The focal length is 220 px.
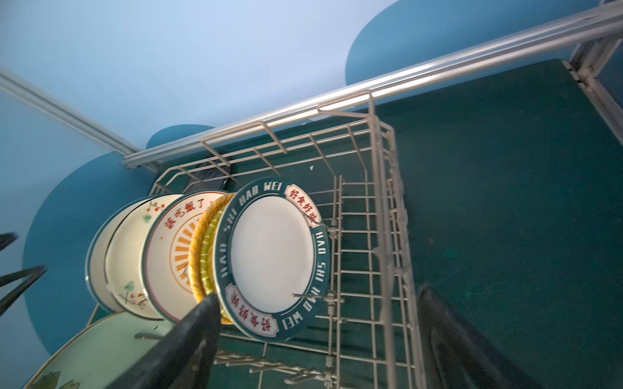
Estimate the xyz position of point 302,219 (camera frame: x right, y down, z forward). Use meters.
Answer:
(-0.017, 0.066, 0.365)

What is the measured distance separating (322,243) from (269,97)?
0.360 meters

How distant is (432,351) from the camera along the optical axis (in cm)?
8.3

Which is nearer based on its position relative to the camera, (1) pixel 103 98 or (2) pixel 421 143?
(2) pixel 421 143

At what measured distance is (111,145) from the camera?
72.2cm

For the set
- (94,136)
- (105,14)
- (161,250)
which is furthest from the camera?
(94,136)

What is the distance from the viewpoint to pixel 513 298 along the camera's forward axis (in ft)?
0.919

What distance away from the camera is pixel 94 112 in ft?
2.103

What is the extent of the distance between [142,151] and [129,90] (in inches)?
9.30

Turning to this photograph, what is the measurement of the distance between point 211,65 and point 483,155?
1.844ft

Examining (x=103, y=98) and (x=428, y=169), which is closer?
(x=428, y=169)

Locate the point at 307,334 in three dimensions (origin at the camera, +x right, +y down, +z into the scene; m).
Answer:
(-0.010, 0.237, 0.352)

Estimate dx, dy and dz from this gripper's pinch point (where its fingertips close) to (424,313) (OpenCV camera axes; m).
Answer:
(0.045, 0.000, -0.008)

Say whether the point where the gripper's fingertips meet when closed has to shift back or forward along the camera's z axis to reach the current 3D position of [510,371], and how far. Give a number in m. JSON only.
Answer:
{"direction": "back", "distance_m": 0.042}

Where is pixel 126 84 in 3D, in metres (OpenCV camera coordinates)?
(-0.469, -0.217, 0.546)

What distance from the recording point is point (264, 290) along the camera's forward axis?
0.289 metres

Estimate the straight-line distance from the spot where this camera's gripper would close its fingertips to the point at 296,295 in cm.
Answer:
23.6

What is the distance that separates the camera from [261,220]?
1.030ft

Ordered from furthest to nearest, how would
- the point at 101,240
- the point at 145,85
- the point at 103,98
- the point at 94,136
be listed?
1. the point at 94,136
2. the point at 103,98
3. the point at 145,85
4. the point at 101,240

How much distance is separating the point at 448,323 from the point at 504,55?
46.9 cm

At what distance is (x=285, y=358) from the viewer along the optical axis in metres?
0.350

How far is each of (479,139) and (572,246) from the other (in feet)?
0.607

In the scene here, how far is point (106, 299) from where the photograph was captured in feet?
1.095

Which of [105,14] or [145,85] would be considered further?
[145,85]

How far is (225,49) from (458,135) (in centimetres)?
48.4

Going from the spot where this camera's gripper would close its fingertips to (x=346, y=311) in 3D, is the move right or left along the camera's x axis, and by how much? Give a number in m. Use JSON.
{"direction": "right", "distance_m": 0.053}

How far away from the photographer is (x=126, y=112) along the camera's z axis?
634 millimetres
